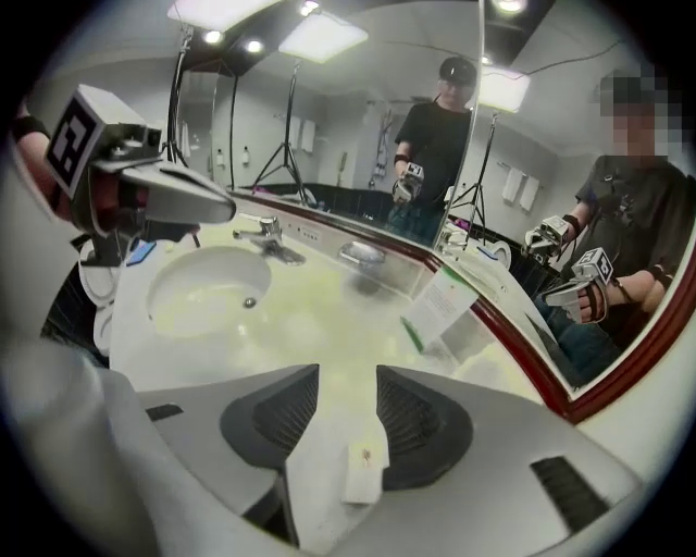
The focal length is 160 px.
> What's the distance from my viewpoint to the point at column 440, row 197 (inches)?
28.6 inches from the camera.
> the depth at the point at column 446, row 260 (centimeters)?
29.4 centimeters.
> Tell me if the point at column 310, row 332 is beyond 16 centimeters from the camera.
yes
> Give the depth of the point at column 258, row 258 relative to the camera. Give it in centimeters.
46.7 centimeters.
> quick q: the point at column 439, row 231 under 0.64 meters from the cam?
yes
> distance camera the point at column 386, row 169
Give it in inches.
Looks like 84.0 inches.
